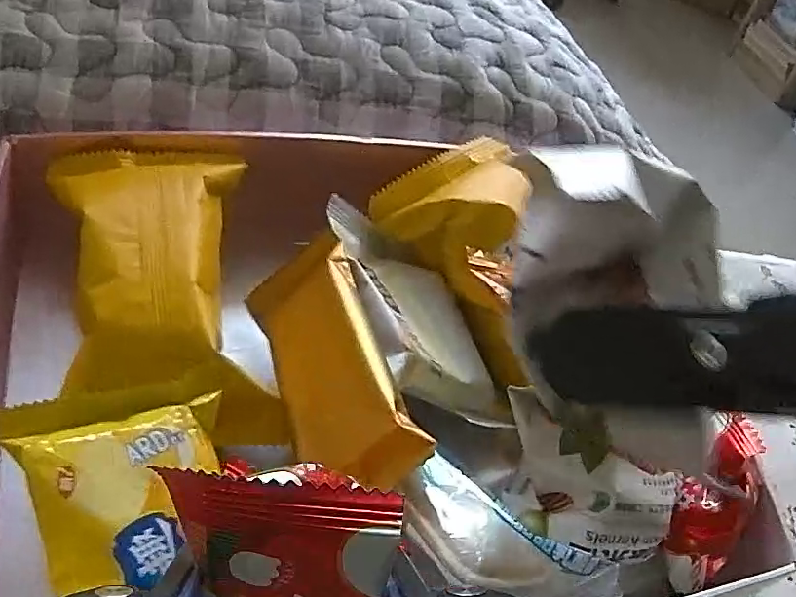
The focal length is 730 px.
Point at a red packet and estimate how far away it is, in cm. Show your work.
Pixel: (302, 554)
Opposite edges: (190, 548), (399, 542)
Size in pixels = √((399 − 190)² + (548 − 542)²) = 209 px
Physical size ≈ 3.6 cm
Depth = focal length × physical size ÷ size in pixels = 730 × 3.6 ÷ 209 = 12.6 cm
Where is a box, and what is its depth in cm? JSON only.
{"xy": [15, 339], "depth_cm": 24.7}
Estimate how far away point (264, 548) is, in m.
0.123
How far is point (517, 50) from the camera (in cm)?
31.6
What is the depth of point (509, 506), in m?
0.195
